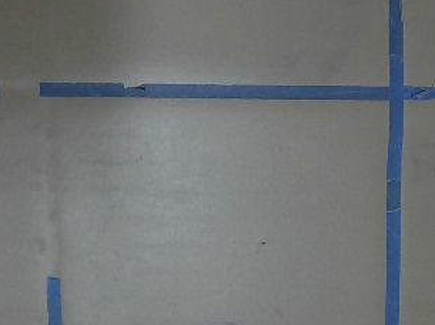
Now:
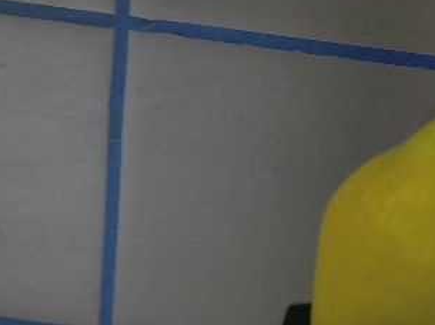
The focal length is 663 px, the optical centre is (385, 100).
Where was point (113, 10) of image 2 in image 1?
[388, 83]
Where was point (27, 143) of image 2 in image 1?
[306, 224]
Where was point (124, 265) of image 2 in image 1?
out of view
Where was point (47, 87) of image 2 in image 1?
[325, 166]
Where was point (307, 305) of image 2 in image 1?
on the gripper
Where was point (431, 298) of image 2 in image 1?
out of view
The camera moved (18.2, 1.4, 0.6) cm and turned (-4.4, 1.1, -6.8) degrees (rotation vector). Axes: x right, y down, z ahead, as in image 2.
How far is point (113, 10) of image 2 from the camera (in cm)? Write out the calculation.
Same point in image 1: (388, 83)
Lens distortion: small
With the camera's turn undone = (388, 83) rotated by (4.4, -1.1, 6.8) degrees = (380, 32)
Parallax in x = 380 − 113 = 267 px
Pixels from centre = 380 − 385 = -5 px
Depth = (focal length × move right − pixels from centre × move ahead) / parallax = (663 × 18.2 − (-5) × 0.6) / 267 = (12066.6 − (-3)) / 267 = 12069.6 / 267 = 45.2 cm
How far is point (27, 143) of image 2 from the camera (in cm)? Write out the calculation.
Same point in image 1: (306, 224)
Lens distortion: small
With the camera's turn undone = (306, 224) rotated by (4.4, -1.1, 6.8) degrees = (283, 161)
Parallax in x = 283 − 27 = 256 px
Pixels from centre = 283 − 385 = -102 px
Depth = (focal length × move right − pixels from centre × move ahead) / parallax = (663 × 18.2 − (-102) × 0.6) / 256 = (12066.6 − (-61.2)) / 256 = 12127.8 / 256 = 47.4 cm
